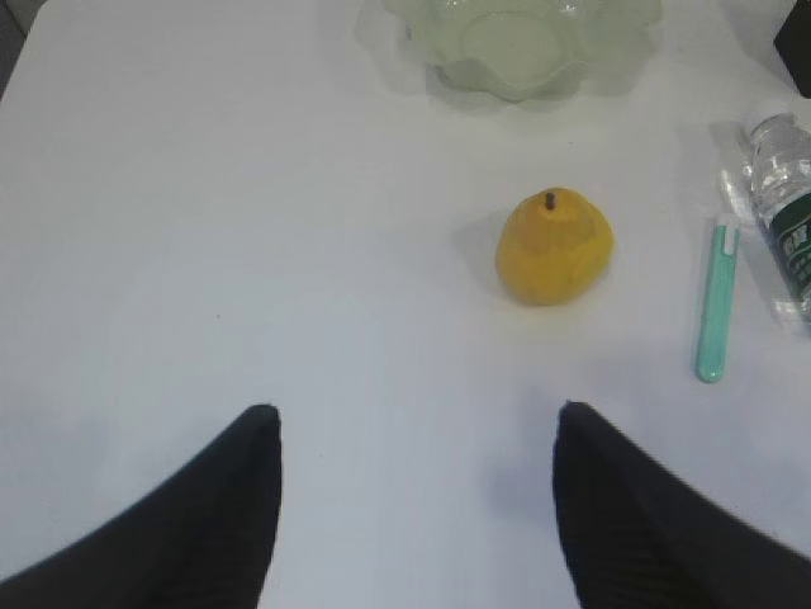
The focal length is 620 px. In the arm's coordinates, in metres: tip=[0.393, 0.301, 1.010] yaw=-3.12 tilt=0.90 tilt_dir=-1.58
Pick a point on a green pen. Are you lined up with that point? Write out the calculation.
Green pen: at (711, 364)
Where the gripper would land if lowered vertically: (395, 586)
Offset right in the image: about 0.193 m
Offset up in the image: about 0.125 m
Image right, in the arm's axes = (cos(yaw), sin(yaw)) = (cos(-3.12), sin(-3.12)) = (-1.000, -0.022)
Image up, in the arm's axes = (-sin(yaw), cos(yaw)) = (0.022, -1.000)
Move = offset right * image right + offset up * image up = 0.193 * (-1.000, -0.022) + 0.125 * (0.022, -1.000) = (-0.190, -0.129) m
Goal = tip + move = (0.393, 0.301) + (-0.190, -0.129) = (0.203, 0.172) m
Distance to move = sqrt((-0.190)^2 + (-0.129)^2) = 0.230 m
Lined up (within 0.02 m)? 0.230 >= 0.02, so no
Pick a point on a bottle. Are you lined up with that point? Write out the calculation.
Bottle: at (781, 145)
Where the gripper would land if lowered vertically: (395, 586)
Offset right in the image: about 0.268 m
Offset up in the image: about 0.282 m
Image right, in the arm's axes = (cos(yaw), sin(yaw)) = (cos(-3.12), sin(-3.12)) = (-1.000, -0.022)
Image up, in the arm's axes = (-sin(yaw), cos(yaw)) = (0.022, -1.000)
Move = offset right * image right + offset up * image up = 0.268 * (-1.000, -0.022) + 0.282 * (0.022, -1.000) = (-0.262, -0.288) m
Goal = tip + move = (0.393, 0.301) + (-0.262, -0.288) = (0.131, 0.013) m
Distance to move = sqrt((-0.262)^2 + (-0.288)^2) = 0.389 m
Lined up (within 0.02 m)? 0.389 >= 0.02, so no
